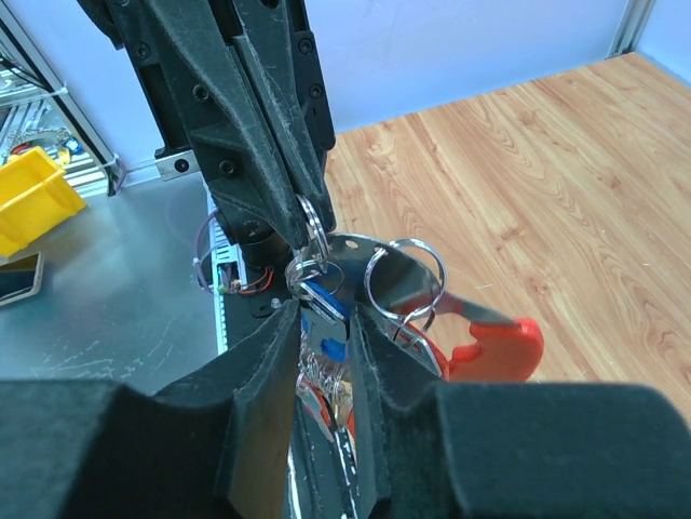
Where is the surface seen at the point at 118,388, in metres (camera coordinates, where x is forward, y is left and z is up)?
(0.036, 0.020, -0.012)

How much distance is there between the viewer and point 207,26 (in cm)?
12.9

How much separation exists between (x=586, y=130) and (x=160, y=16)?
0.727m

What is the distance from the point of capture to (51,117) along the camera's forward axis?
0.941 meters

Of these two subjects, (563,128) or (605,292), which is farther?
(563,128)

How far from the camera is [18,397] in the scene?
33 millimetres

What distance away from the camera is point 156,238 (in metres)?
0.662

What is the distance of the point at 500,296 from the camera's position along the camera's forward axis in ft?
1.698

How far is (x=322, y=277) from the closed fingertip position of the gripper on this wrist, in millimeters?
18

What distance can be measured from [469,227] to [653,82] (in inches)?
18.67

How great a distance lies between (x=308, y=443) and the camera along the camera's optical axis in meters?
0.441

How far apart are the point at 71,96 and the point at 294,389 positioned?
0.727 m

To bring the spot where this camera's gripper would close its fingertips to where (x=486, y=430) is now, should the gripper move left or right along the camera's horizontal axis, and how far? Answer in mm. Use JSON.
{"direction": "right", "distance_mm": 17}

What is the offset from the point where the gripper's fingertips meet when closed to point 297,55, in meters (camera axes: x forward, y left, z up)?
(0.010, 0.011, 0.096)

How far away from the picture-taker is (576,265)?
52.9 centimetres

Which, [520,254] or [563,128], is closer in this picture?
[520,254]

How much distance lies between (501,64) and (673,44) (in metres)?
0.291

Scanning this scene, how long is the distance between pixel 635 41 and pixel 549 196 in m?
0.482

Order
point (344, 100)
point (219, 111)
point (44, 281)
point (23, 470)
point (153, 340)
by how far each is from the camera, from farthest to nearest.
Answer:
point (344, 100), point (44, 281), point (153, 340), point (219, 111), point (23, 470)

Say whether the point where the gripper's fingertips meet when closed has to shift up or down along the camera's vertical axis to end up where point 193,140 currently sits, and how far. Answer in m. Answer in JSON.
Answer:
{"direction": "up", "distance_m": 0.064}

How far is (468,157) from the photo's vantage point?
0.679 meters

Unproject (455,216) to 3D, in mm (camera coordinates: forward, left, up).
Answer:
(605, -162, 58)

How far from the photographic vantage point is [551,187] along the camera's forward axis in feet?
2.016

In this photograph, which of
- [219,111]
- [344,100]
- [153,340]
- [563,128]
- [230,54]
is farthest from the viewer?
[344,100]

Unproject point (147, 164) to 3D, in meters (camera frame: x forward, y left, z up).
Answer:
(0.770, 0.359, 0.169)

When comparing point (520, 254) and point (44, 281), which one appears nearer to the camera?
point (520, 254)
